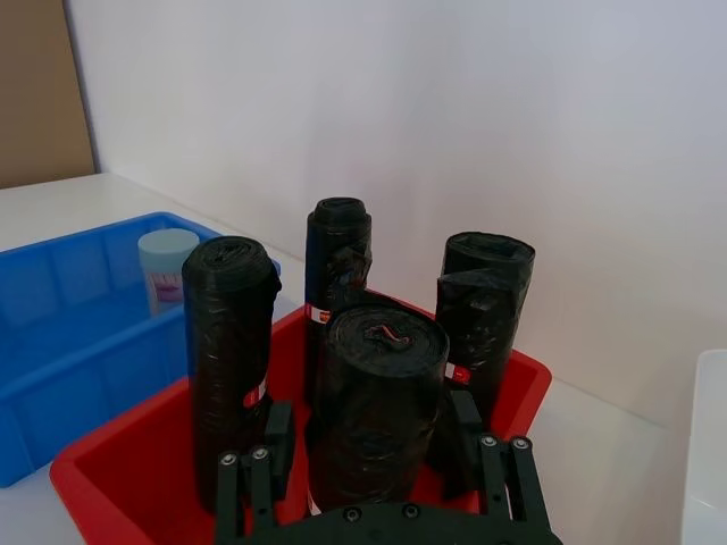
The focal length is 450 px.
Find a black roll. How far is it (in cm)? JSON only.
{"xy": [382, 379], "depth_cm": 14.5}
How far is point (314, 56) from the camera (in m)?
0.439
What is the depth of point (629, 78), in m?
0.296
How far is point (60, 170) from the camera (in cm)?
71.5
